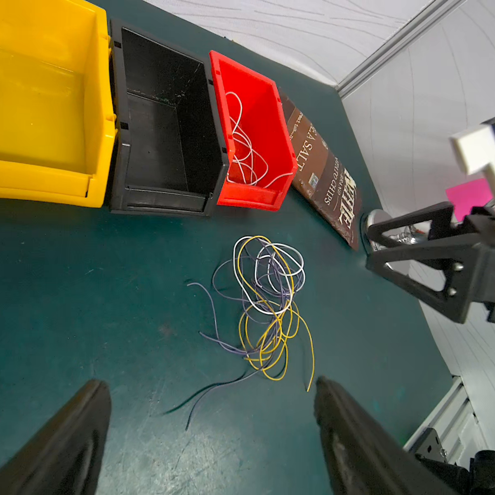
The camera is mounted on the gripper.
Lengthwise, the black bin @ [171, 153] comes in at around 0.181 meters.
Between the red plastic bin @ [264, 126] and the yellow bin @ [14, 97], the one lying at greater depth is the red plastic bin.
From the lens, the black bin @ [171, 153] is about 0.365 meters away.
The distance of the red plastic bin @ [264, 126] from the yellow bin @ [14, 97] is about 0.317 meters.
